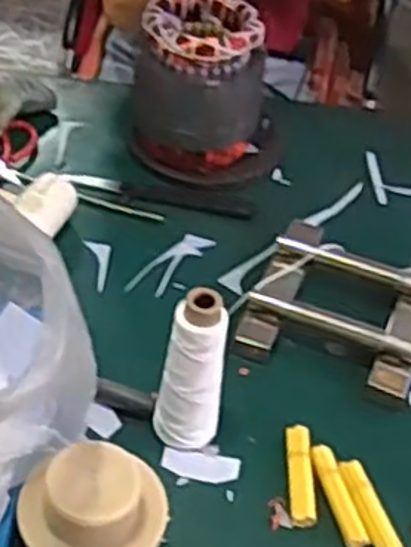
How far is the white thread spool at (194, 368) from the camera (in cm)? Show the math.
Edges: (207, 287), (180, 450)
True size ~ 14.4 cm
Size in the image = sqrt((207 - 180)**2 + (450 - 287)**2) = 165 px
Focal length ~ 890 px
Distance from the camera = focal length * true size / size in the image = 890 * 14.4 / 165 = 77.7 cm
